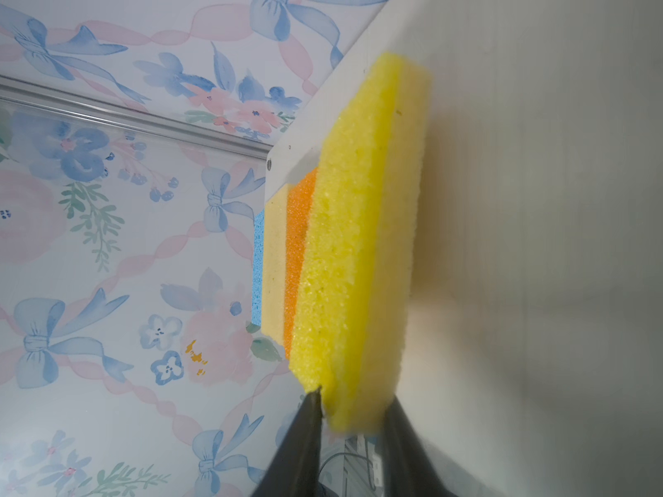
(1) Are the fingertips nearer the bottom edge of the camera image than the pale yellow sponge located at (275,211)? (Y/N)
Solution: Y
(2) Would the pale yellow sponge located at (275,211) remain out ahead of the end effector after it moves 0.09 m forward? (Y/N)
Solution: Y
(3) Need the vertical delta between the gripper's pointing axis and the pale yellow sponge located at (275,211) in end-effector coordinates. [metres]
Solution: 0.005 m up
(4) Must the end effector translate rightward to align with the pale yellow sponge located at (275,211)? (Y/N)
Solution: N
